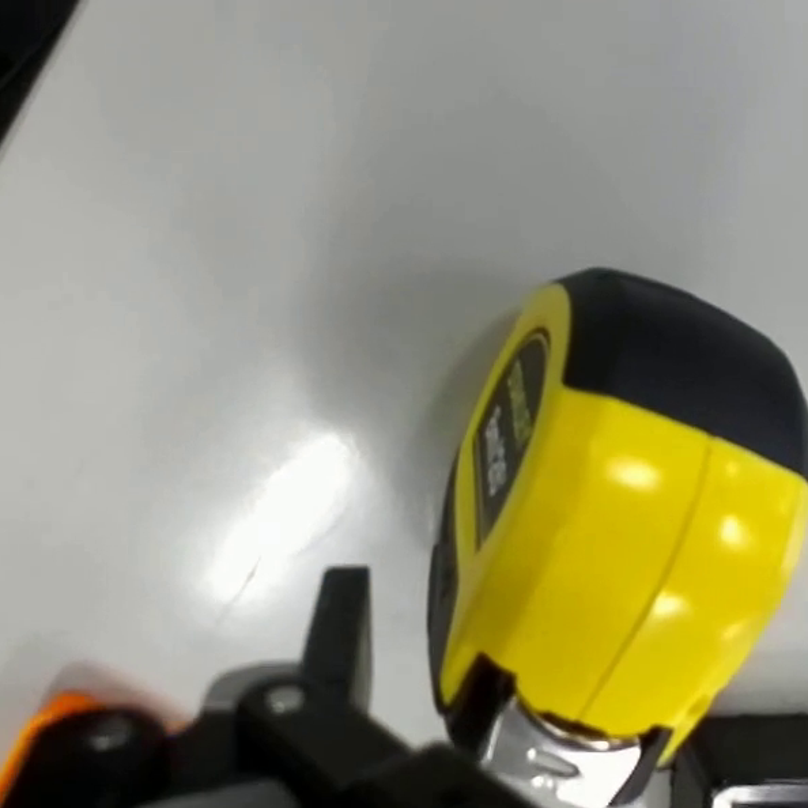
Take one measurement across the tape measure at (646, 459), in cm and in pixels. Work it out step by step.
Real span ~ 7.3 cm
Endpoints: (532, 723), (713, 306)
Span in the image = sqrt((713 - 532)**2 + (723 - 306)**2) = 455 px
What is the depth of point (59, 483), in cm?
22.4
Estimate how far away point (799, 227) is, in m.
0.209
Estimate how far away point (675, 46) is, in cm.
19.8
